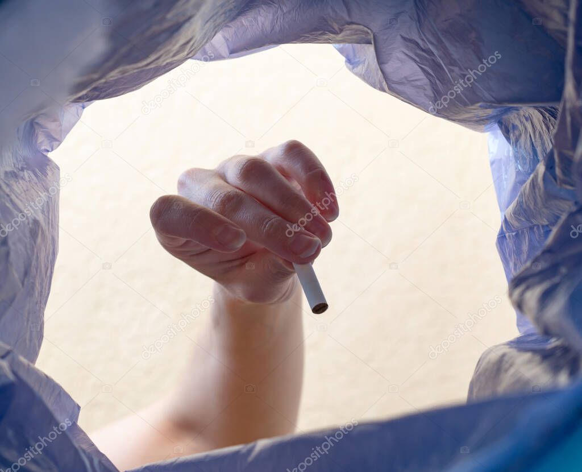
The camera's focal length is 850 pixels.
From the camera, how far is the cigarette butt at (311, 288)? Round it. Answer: Somewhere near 38 cm.
